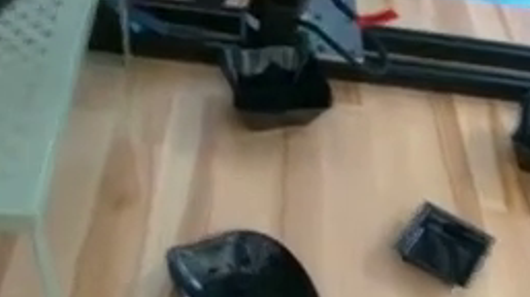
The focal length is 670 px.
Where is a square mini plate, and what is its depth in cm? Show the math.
Position in the image: (440, 244)
Edge pixels: (408, 226), (478, 265)
Span in the image = sqrt((478 - 408)^2 + (265 - 226)^2) = 80 px
Real span: about 6.0 cm
Depth = focal length * real span / span in the image = 670 * 6.0 / 80 = 50.2 cm
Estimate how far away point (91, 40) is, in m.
0.603
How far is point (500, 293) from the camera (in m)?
0.505
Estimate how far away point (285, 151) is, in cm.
56.8
